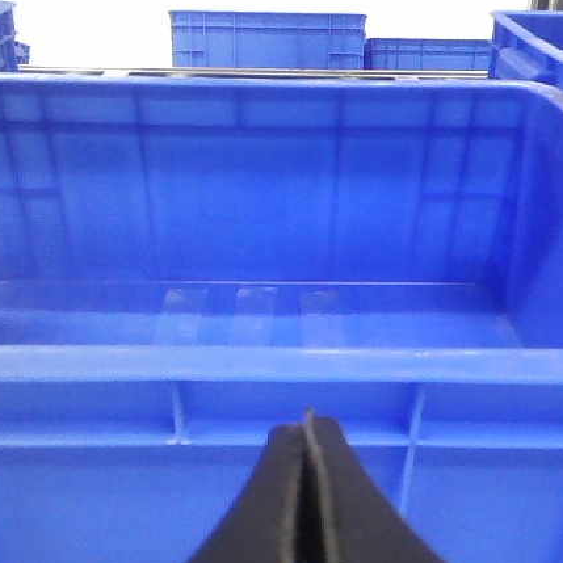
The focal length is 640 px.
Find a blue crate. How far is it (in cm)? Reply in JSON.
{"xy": [208, 38], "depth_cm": 115.5}
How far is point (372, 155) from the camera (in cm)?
44.0
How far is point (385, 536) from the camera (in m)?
0.08
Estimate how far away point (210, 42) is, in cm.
115.7
